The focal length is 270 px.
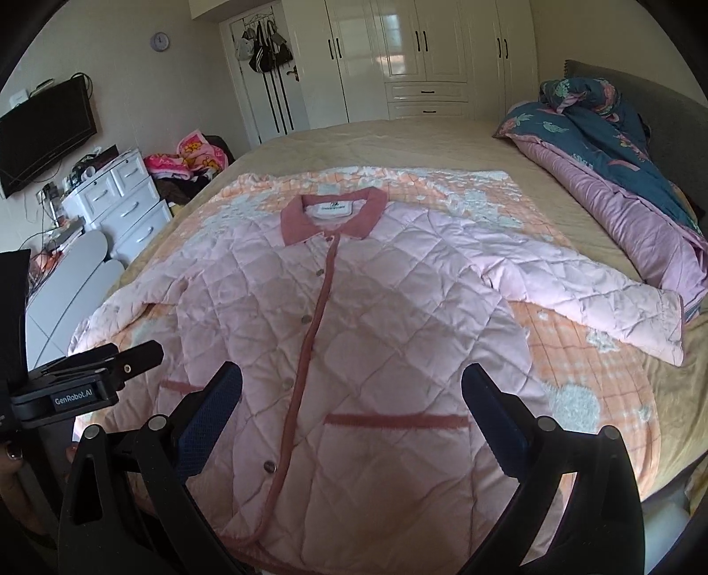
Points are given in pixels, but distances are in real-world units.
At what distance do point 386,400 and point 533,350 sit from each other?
20.2cm

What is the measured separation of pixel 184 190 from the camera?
57.14 inches

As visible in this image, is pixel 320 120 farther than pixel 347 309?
Yes

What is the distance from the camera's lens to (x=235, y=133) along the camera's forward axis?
2.681 meters

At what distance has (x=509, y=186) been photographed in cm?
62.0

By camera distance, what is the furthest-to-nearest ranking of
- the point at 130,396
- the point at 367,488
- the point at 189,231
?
the point at 189,231, the point at 130,396, the point at 367,488

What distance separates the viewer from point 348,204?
1.900 ft

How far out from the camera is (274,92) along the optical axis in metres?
2.493

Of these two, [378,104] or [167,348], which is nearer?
[167,348]

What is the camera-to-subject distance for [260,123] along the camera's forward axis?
2.835m

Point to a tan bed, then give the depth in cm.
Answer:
(398, 142), 103.9 cm

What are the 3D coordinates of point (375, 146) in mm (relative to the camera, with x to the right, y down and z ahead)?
(96, -606, 1023)

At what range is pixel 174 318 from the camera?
38.8cm

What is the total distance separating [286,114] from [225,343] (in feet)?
10.812

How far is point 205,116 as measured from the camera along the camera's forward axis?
2.077m

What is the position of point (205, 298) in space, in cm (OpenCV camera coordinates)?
(-25.4, 1.4, 42.0)

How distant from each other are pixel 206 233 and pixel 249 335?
448mm

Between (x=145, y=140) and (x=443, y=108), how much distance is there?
263.3 centimetres
